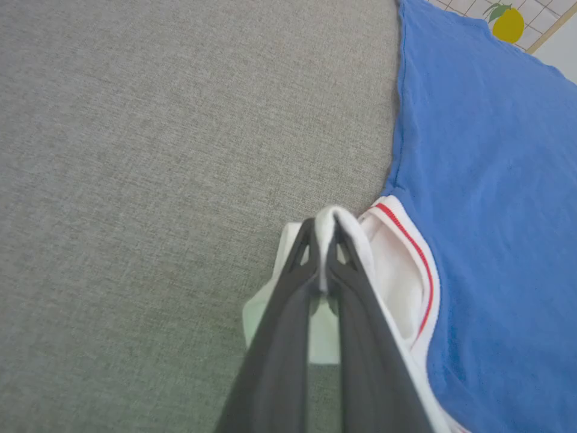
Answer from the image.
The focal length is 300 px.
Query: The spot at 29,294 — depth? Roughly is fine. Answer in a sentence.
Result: It's roughly 119 mm from the lens.
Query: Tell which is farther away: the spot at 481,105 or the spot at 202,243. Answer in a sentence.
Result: The spot at 481,105 is the farther one.
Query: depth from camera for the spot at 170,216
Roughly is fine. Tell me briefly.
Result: Somewhere near 138 mm.
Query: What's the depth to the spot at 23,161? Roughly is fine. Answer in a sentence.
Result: It's 135 mm away.
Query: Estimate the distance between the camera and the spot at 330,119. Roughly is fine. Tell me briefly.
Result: 176 mm or so.
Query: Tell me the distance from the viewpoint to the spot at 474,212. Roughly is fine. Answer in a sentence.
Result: That's 171 mm.
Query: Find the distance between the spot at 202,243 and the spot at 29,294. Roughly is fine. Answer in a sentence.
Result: The distance is about 67 mm.
